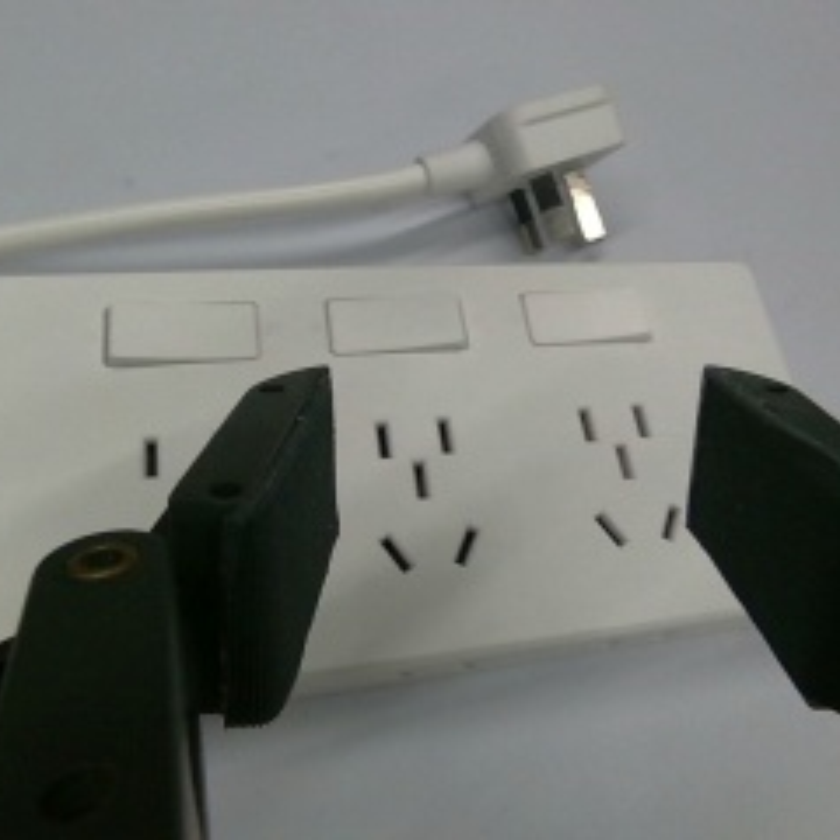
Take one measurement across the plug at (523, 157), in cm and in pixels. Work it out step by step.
Real size ≈ 3.5 cm
Edges: (512, 110), (545, 242)
Size in pixels = √((545 - 512)² + (242 - 110)²) = 136 px
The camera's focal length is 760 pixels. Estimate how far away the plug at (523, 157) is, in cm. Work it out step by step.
Depth = focal length × real size / size in pixels = 760 × 3.5 / 136 = 19.6 cm
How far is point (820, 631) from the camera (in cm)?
8.3
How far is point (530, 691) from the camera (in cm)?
16.3
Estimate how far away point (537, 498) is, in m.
0.15
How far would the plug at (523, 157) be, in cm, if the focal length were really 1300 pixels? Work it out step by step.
Depth = focal length × real size / size in pixels = 1300 × 3.5 / 136 = 33.5 cm
